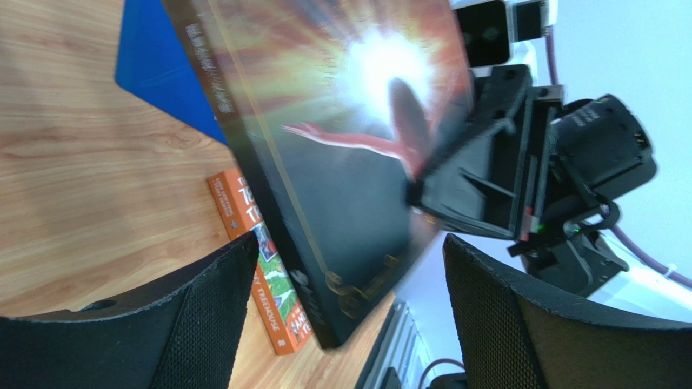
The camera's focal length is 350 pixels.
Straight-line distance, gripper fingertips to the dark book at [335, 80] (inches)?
Roughly 2.6 in.
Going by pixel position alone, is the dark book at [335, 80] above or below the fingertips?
Above.
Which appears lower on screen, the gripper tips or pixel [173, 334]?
Pixel [173, 334].
